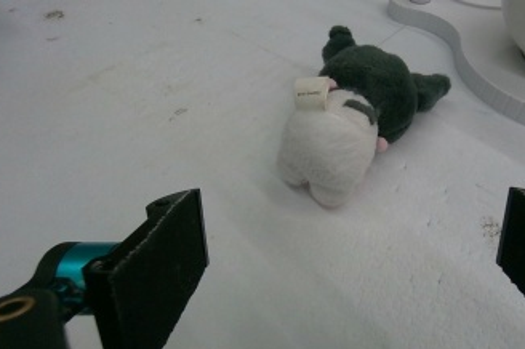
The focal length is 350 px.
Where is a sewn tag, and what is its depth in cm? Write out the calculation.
Pixel: (311, 87)
Edge pixels: (295, 93), (327, 93)
Apparent size = 327 - 295 = 32 px
Actual size ~ 1.6 cm
Distance from the camera = focal length * actual size / apparent size = 350 * 1.6 / 32 = 17.5 cm
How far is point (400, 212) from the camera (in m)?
0.192
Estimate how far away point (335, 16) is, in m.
0.338
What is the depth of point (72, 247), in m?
0.076
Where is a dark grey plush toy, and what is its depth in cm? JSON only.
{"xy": [368, 71], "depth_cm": 18.8}
